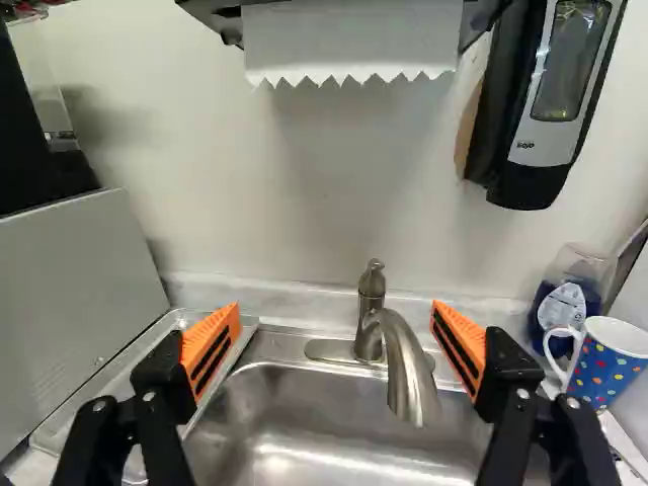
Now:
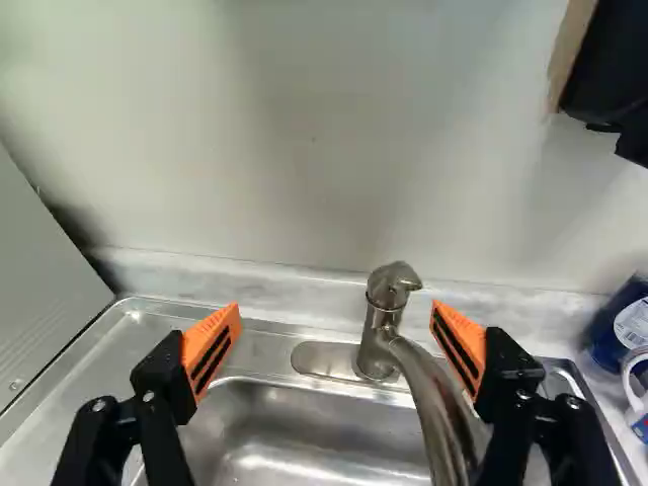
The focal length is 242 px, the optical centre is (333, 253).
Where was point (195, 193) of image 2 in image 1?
[245, 229]
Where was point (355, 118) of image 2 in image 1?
[350, 184]
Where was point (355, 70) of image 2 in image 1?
[349, 160]
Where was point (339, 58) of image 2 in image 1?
[341, 154]
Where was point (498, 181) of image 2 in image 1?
[439, 220]
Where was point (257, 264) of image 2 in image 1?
[281, 281]
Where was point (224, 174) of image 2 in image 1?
[266, 216]
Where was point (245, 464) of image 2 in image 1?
[262, 449]
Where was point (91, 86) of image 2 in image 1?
[192, 164]
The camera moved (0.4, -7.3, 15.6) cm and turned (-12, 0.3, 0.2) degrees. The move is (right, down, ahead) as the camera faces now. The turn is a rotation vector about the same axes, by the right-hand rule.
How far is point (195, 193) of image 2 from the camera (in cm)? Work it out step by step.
In image 1: (245, 229)
Lens distortion: small
Corrected for the turn = (245, 229) rotated by (12, -0.3, -0.2) degrees = (239, 176)
Disparity in x = 239 − 195 = 44 px
Pixels from centre = 239 − 333 = -94 px
Depth = (focal length × move right − pixels from centre × move ahead) ÷ disparity = (242 × 0.4 − (-94) × 15.6) ÷ 44 = (96.8 − (-1466.4)) ÷ 44 = 1563.2 ÷ 44 = 35.5 cm
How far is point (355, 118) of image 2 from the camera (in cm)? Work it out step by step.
In image 1: (350, 184)
Lens distortion: small
Corrected for the turn = (350, 184) rotated by (12, -0.3, -0.2) degrees = (350, 125)
Disparity in y = 125 − 118 = 7 px, too small to triangulate
Estimated depth ≈ 26.6 cm
